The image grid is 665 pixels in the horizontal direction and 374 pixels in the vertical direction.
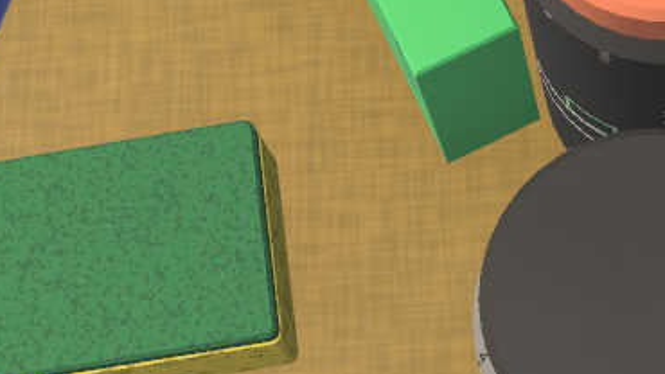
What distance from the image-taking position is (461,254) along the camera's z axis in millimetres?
587

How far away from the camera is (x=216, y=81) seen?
61.3 cm

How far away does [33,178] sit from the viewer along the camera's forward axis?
1.893 ft

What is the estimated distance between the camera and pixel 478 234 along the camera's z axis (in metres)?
0.588

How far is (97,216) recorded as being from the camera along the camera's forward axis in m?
0.571

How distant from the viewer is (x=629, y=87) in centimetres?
49.1

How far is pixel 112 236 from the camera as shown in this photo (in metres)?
0.569

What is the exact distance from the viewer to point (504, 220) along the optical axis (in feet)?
1.449
